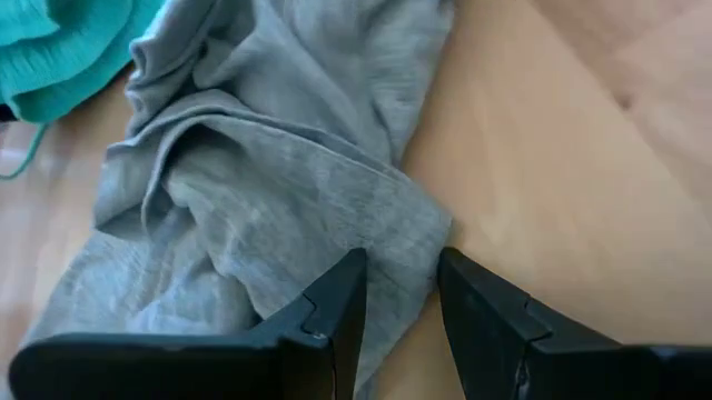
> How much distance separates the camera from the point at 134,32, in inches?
10.3
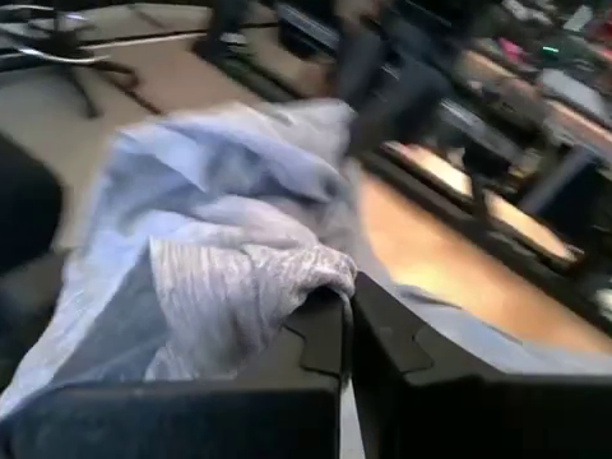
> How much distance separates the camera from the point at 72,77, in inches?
65.0
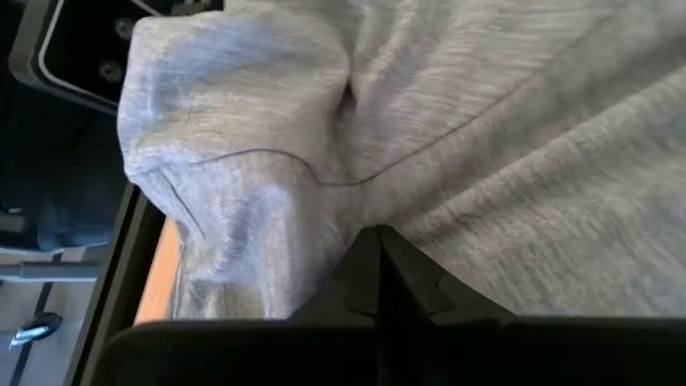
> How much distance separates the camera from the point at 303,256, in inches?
4.0
